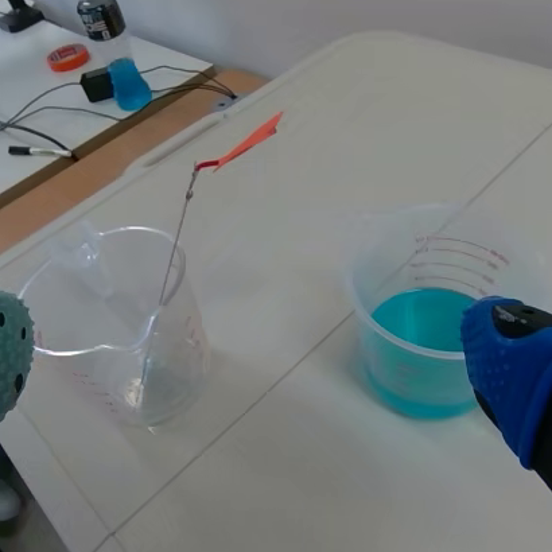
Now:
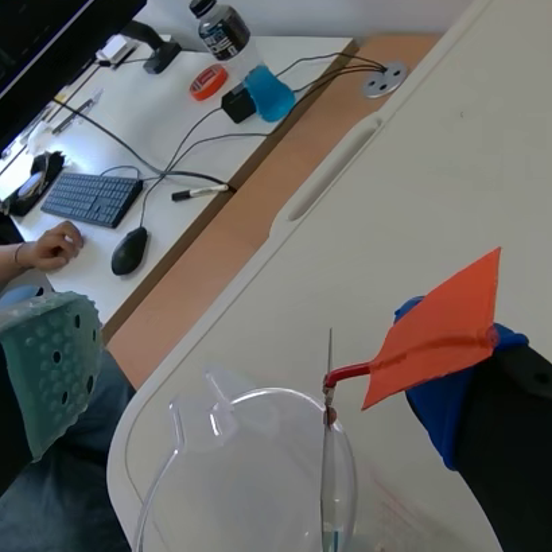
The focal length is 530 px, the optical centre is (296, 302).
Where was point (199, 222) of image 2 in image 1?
[34, 179]
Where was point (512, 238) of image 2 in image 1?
[299, 204]
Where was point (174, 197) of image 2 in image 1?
[11, 149]
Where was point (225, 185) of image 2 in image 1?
[69, 151]
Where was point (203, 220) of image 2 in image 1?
[39, 177]
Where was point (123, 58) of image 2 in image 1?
out of view
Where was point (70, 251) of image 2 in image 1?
out of view
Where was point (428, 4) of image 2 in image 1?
[279, 58]
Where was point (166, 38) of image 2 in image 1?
[29, 2]
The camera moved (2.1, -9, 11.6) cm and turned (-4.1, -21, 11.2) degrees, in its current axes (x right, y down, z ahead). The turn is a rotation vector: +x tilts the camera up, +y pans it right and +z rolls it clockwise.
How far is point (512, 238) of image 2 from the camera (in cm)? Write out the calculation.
In image 1: (299, 204)
Lens distortion: small
With the camera's turn undone = (299, 204) rotated by (4.1, 21, -11.2) degrees = (478, 137)
Disparity in y = 137 − 238 = -101 px
Pixels from centre = 137 − 302 = -165 px
Depth = (focal length × move down − pixels from centre × move ahead) ÷ disparity = (530 × (-9) − (-165) × 11.6) ÷ (-101) = (-4770 − (-1914)) ÷ (-101) = -2856 ÷ (-101) = 28.3 cm
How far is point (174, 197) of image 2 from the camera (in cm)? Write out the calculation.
In image 1: (11, 149)
Lens distortion: small
With the camera's turn undone = (11, 149) rotated by (4.1, 21, -11.2) degrees = (200, 163)
Disparity in y = 163 − 197 = -34 px
Pixels from centre = 163 − 302 = -139 px
Depth = (focal length × move down − pixels from centre × move ahead) ÷ disparity = (530 × (-9) − (-139) × 11.6) ÷ (-34) = (-4770 − (-1612.4)) ÷ (-34) = -3157.6 ÷ (-34) = 92.9 cm
